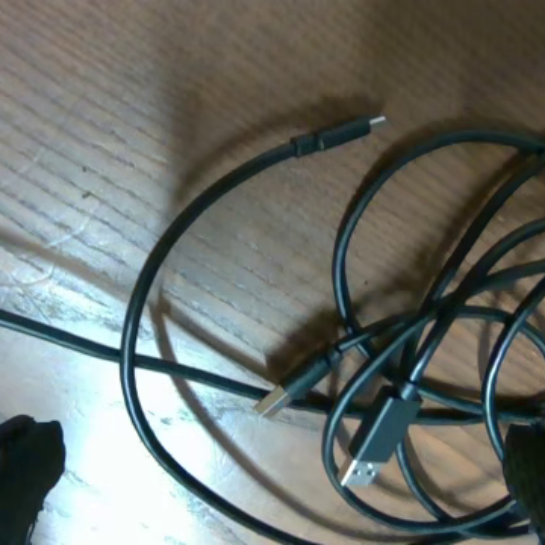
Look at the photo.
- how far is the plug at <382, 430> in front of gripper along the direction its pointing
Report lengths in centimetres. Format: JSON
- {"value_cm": 6.2}
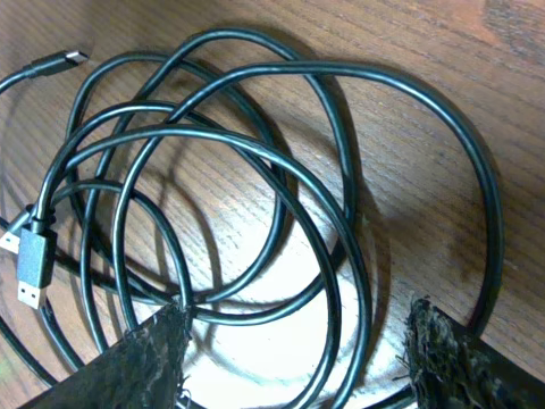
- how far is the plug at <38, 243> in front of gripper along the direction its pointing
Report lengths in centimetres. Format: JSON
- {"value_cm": 5.3}
